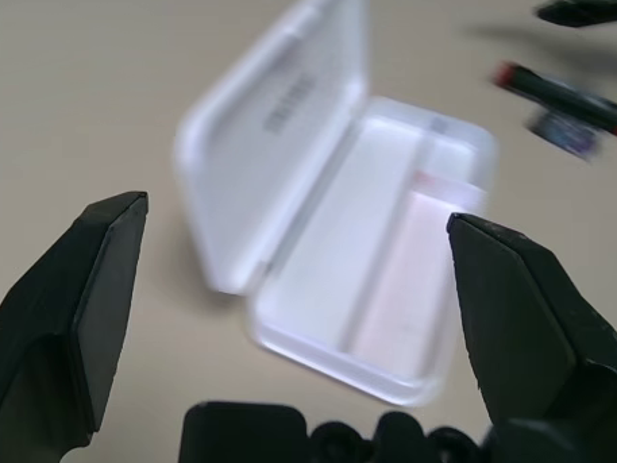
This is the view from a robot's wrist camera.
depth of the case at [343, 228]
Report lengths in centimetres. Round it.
27 centimetres
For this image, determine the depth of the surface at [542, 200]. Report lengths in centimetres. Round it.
30 centimetres
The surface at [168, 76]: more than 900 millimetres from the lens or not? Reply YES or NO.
NO
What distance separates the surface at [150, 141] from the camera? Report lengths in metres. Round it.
0.31 metres
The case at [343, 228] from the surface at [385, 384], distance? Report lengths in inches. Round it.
3 inches
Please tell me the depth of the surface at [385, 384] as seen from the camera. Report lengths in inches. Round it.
9 inches
